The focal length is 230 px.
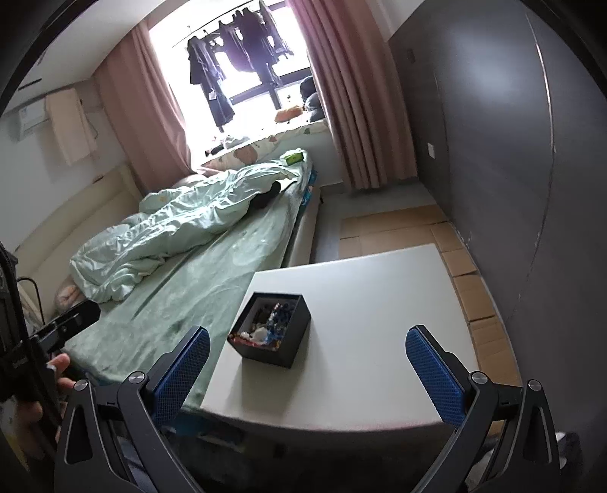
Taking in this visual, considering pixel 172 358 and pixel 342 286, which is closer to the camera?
pixel 172 358

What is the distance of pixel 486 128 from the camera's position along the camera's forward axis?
505mm

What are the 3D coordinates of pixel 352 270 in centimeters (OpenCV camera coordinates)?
(9.4, 2.0, 48.0)

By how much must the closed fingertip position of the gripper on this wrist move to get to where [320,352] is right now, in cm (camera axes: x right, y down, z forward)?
(2.0, 10.9, 22.3)

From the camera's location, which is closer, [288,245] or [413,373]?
[413,373]

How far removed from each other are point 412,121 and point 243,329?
1.70 meters

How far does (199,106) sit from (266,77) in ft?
3.34

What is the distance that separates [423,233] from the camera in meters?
1.17

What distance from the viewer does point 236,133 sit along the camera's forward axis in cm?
208.9

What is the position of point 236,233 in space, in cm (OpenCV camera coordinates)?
(-25.4, -10.0, 82.3)

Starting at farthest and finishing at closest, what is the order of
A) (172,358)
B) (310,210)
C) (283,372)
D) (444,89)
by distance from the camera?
(310,210), (444,89), (283,372), (172,358)

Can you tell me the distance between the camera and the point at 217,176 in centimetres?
135.5

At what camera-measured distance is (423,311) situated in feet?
1.13

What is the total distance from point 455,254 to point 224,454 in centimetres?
118.6

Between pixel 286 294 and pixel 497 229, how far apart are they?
770mm

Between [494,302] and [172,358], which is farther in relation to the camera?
[494,302]

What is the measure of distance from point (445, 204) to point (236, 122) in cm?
246.3

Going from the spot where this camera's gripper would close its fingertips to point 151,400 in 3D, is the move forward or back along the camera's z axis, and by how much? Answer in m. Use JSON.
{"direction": "back", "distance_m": 0.073}

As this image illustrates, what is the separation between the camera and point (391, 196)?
1.61 meters

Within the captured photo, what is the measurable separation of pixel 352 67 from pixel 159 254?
5.197 feet

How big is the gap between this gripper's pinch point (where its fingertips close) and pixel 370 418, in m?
0.21

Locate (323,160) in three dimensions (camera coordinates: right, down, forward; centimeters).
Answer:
(13.5, -79.5, 173.8)

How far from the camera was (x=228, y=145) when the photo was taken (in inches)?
79.22

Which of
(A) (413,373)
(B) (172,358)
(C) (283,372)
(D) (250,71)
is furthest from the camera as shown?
(D) (250,71)

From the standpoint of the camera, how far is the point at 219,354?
1.341 ft

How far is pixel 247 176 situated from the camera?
954 mm

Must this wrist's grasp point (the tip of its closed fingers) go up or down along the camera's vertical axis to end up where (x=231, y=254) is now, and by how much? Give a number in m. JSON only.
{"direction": "up", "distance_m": 0.057}
